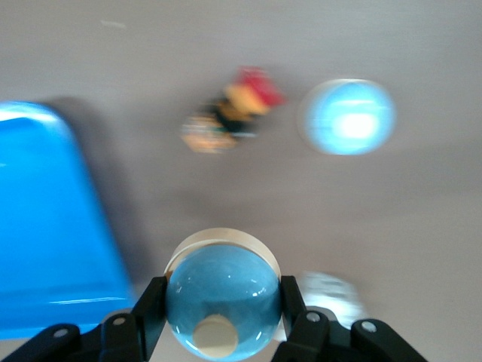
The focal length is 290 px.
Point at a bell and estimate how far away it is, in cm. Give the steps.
Position in the image: (221, 301)
Opposite edges: (165, 296), (280, 293)
Size in pixels = √((280 - 165)² + (296 - 293)²) = 115 px
True size ≈ 5.4 cm
Depth = focal length · true size / size in pixels = 290 · 5.4 / 115 = 13.6 cm
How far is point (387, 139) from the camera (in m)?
0.260
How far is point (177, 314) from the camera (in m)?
0.132
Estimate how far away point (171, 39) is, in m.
0.249
